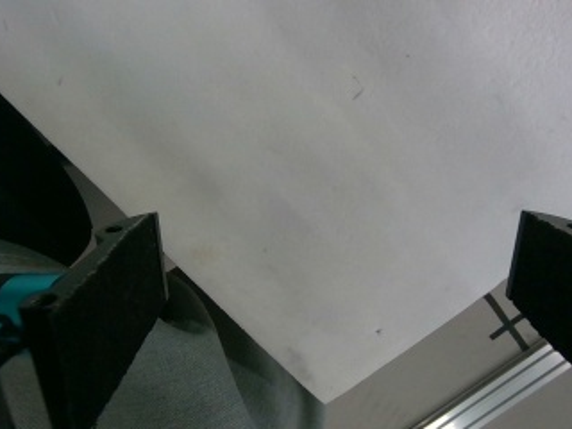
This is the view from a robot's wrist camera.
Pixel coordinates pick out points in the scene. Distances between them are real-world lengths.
- Judging from the image, how far is point (512, 133) from point (299, 345)?
- It comes to 12.6 centimeters.
- Let me know how far beyond point (512, 133) point (8, 240) sits along the viewing direction.
- Just about 13.3 centimeters.
- Could you check which is nearer to the camera, point (299, 345) or point (40, 170)?
- Closer: point (299, 345)
- Which of point (361, 385) and point (567, 156) is at the front, depth-wise?
- Point (567, 156).
- the depth at point (412, 326)?
- About 17.3 centimeters from the camera.
